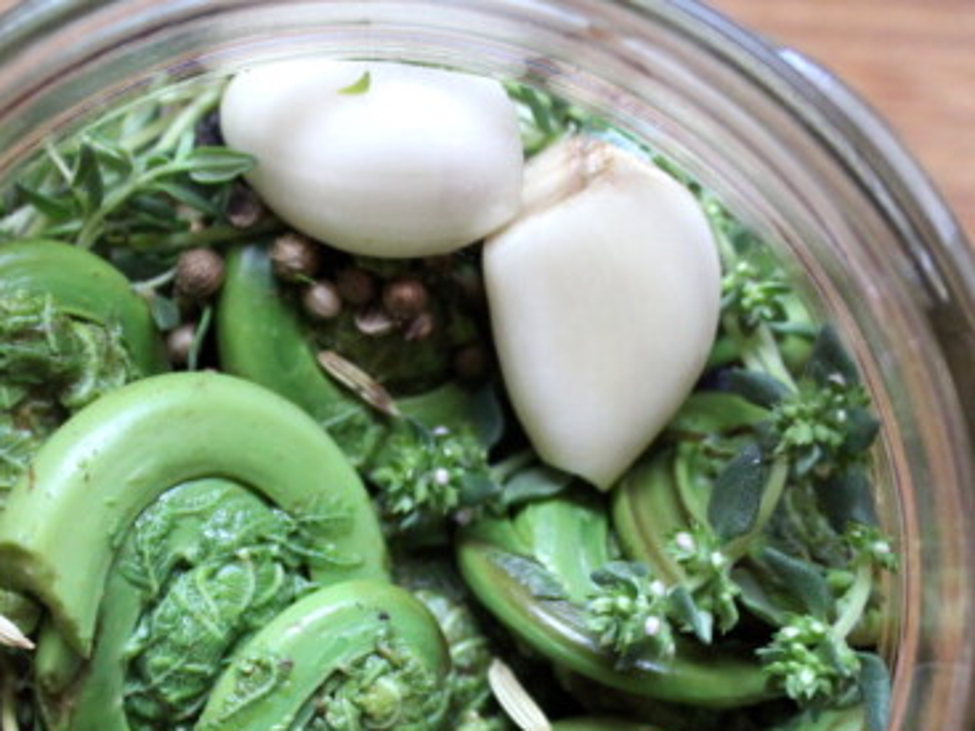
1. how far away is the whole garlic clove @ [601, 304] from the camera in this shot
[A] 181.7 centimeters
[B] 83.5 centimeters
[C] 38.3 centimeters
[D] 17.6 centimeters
[D]
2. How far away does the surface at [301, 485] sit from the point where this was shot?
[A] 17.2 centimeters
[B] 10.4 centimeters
[A]
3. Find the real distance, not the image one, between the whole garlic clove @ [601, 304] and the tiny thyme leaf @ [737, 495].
1.7 centimeters.
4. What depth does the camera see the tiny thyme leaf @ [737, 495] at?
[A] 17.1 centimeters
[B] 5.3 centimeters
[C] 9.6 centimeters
[A]
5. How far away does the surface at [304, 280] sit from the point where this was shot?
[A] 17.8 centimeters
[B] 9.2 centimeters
[A]
